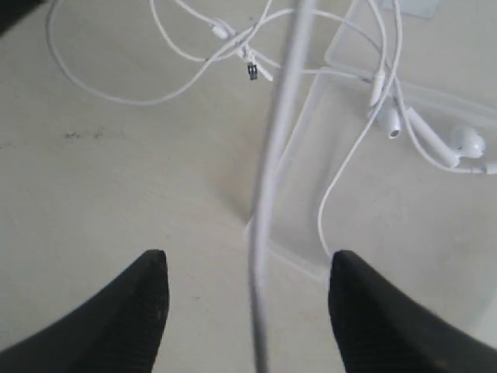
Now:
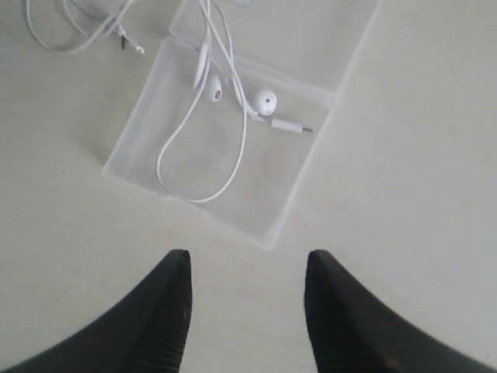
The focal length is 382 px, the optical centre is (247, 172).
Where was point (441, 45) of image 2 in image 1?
out of view
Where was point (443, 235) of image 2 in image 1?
out of view
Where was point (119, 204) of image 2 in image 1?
[261, 272]
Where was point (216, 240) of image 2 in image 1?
hidden
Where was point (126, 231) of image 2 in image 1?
[269, 306]
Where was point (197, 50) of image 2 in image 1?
[362, 79]
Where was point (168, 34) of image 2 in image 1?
[323, 64]
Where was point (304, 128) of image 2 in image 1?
out of view
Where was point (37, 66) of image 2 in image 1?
[177, 109]
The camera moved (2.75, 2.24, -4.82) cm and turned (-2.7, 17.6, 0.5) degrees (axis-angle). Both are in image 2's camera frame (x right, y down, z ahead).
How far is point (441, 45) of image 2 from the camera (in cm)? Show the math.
Same point in image 1: out of view, so can't triangulate
Depth ≈ 22.1 cm
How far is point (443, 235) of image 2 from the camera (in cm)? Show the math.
Same point in image 1: out of view, so can't triangulate
Depth ≈ 21.3 cm
